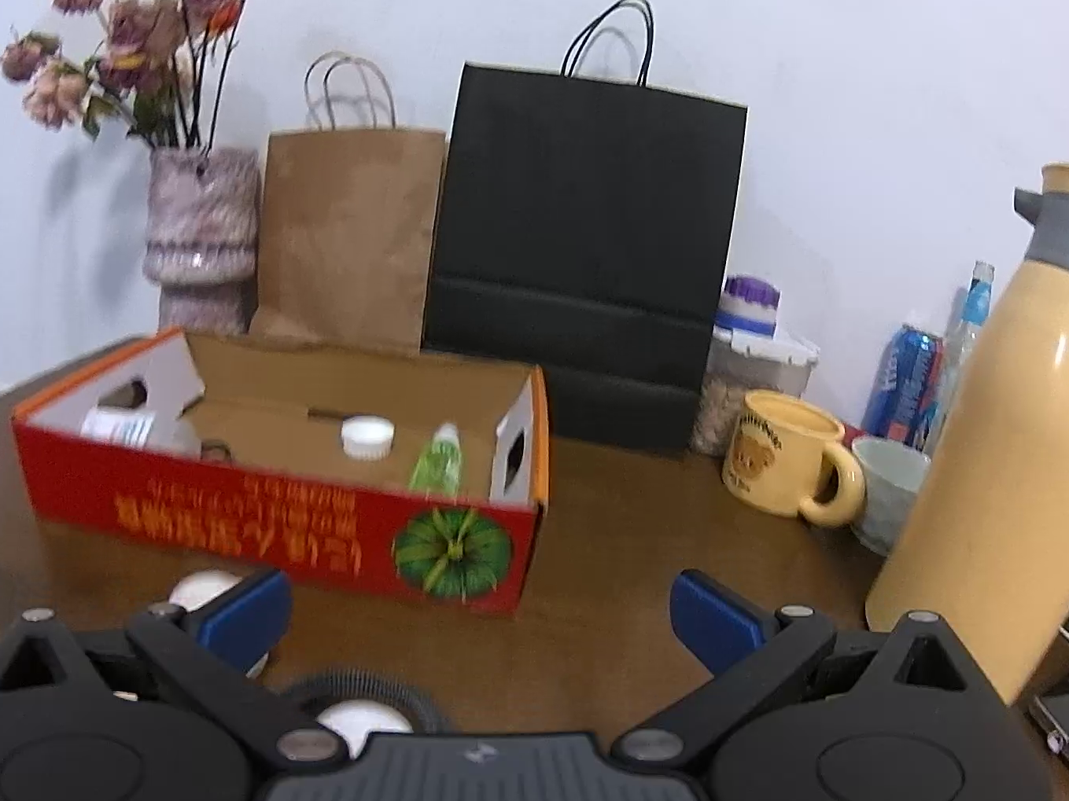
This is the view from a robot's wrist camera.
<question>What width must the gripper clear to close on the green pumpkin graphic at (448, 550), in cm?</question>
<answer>5.6 centimetres.</answer>
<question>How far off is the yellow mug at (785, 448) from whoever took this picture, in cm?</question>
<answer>41.3 centimetres.</answer>
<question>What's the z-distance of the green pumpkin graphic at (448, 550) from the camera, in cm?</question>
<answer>27.5 centimetres.</answer>
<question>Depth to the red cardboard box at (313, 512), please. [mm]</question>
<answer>271 millimetres.</answer>
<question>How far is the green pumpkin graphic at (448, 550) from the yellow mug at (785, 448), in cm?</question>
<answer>28.9 centimetres.</answer>
